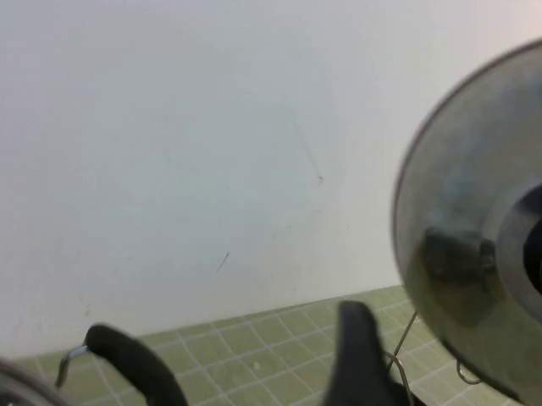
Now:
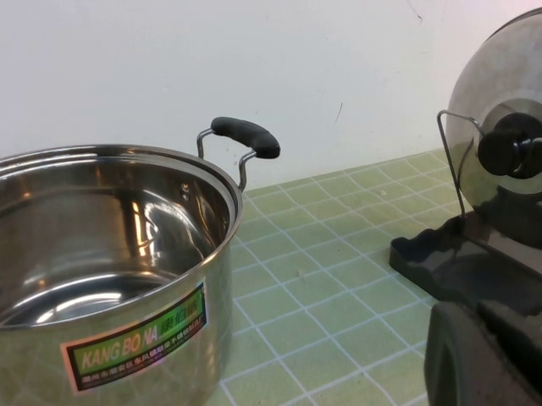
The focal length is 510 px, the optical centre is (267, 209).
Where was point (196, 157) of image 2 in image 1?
[53, 386]
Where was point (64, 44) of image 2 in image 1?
out of view
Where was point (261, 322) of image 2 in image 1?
out of view
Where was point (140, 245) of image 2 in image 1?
out of view
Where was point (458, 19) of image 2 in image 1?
[352, 187]
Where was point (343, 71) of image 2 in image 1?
[236, 224]
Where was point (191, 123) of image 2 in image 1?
[43, 270]
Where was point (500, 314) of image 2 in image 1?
on the gripper
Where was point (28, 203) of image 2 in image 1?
out of view
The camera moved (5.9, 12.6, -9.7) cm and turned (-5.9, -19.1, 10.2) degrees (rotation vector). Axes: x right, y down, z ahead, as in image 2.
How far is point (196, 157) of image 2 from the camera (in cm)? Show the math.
Match in image 1: (53, 386)
Lens distortion: small
Without the rotation = (53, 386) rotated by (5.9, 19.1, -10.2) degrees = (263, 336)
Disparity in y = 336 − 157 = 179 px
Pixels from centre = 336 − 209 = 127 px
Depth = (focal length × move down − pixels from centre × move ahead) ÷ disparity = (510 × 12.6 − 127 × (-9.7)) ÷ 179 = (6426 − (-1231.9)) ÷ 179 = 7657.9 ÷ 179 = 42.8 cm
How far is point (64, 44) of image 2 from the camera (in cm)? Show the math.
Match in image 1: out of view, so can't triangulate
Estimated depth ≈ 49.9 cm
